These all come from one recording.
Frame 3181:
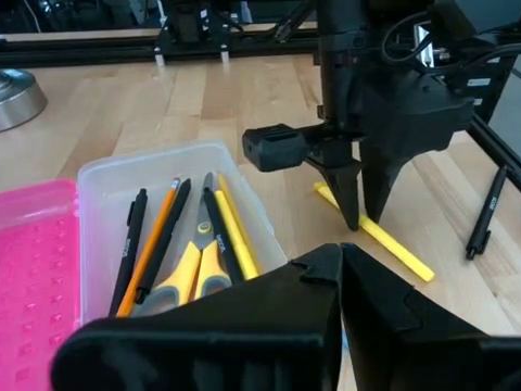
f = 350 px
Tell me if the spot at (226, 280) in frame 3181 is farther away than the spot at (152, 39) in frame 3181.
no
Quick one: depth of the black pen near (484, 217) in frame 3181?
295 mm
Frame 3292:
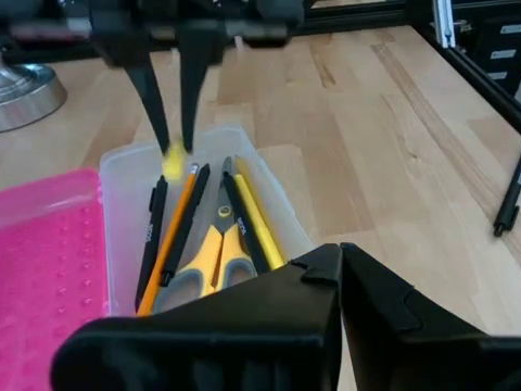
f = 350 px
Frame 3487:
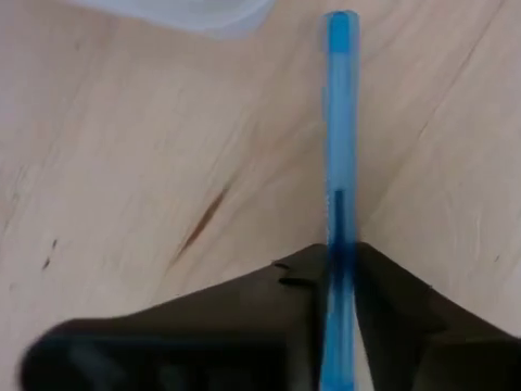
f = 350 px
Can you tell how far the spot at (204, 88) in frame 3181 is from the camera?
531 mm
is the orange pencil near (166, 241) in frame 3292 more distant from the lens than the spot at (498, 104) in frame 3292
no
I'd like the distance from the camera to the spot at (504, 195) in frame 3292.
287 mm
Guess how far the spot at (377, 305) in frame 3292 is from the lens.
65 mm
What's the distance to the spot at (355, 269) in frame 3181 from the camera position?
84 mm
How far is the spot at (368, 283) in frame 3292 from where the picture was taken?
74 mm
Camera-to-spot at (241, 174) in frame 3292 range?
335 mm
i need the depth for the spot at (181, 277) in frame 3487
99 mm
